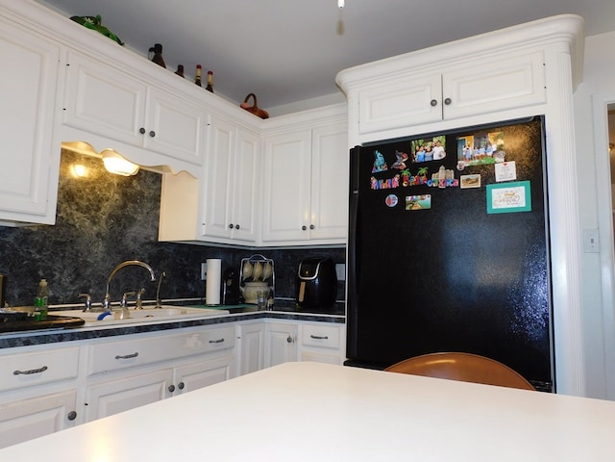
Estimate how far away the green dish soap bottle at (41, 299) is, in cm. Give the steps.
Edges: (42, 278), (40, 320)
True size ≈ 20.6 cm
Size in the image = √((42 - 40)² + (320 - 278)²) = 42 px
Focal length ≈ 430 px
Distance = focal length · true size / size in the image = 430 · 20.6 / 42 = 210.9 cm
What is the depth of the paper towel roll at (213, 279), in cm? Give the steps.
Edges: (213, 258), (213, 305)
True size ≈ 33.2 cm
Size in the image = 305 - 258 = 47 px
Distance = focal length · true size / size in the image = 430 · 33.2 / 47 = 303.7 cm
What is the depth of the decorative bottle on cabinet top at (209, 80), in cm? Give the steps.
Edges: (209, 70), (210, 92)
True size ≈ 14.8 cm
Size in the image = √((210 - 209)² + (92 - 70)²) = 22 px
Distance = focal length · true size / size in the image = 430 · 14.8 / 22 = 289.3 cm
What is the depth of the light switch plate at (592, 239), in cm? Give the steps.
Edges: (590, 228), (591, 253)
True size ≈ 13.8 cm
Size in the image = √((591 - 590)² + (253 - 228)²) = 25 px
Distance = focal length · true size / size in the image = 430 · 13.8 / 25 = 237.4 cm
